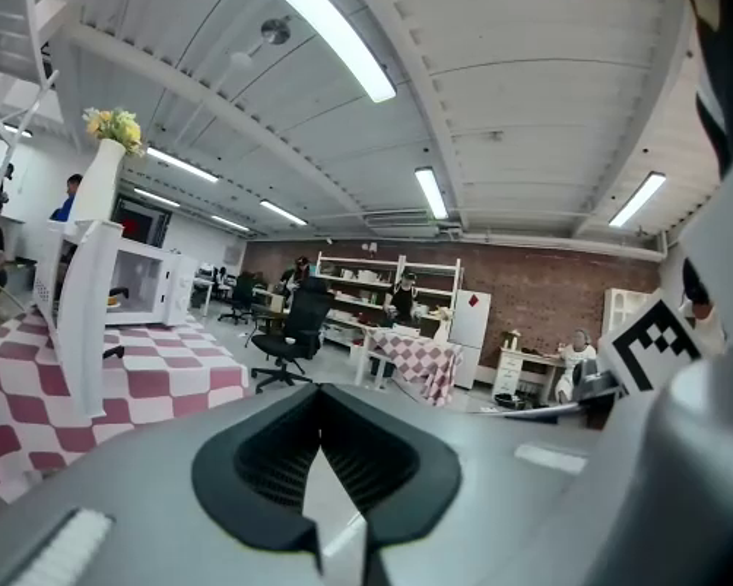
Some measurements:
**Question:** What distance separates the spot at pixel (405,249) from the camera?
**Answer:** 4.539 m

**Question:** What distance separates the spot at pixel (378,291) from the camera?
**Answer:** 4.408 m

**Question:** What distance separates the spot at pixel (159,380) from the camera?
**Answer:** 0.312 m

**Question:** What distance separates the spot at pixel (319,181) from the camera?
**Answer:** 3.123 m

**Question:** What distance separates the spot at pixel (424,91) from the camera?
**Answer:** 1.377 m

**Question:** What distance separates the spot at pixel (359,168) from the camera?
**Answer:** 2.927 m

